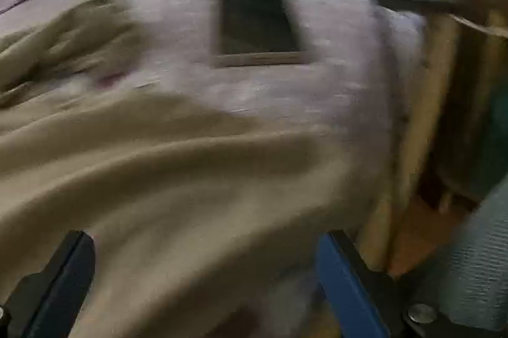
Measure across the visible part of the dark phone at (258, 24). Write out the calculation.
Physical span ≈ 7.9 cm
Opposite edges: (217, 26), (292, 24)
Apparent span = sqrt((292 - 217)^2 + (26 - 24)^2) = 75 px
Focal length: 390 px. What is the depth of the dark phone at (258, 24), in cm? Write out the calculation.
Distance from the camera = focal length * physical span / apparent span = 390 * 7.9 / 75 = 41.1 cm
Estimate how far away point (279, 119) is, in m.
0.283
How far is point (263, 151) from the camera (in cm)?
23.7
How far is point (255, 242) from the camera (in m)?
0.191
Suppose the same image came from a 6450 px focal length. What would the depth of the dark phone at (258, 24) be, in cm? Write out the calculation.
Distance from the camera = focal length * physical span / apparent span = 6450 * 7.9 / 75 = 679.4 cm
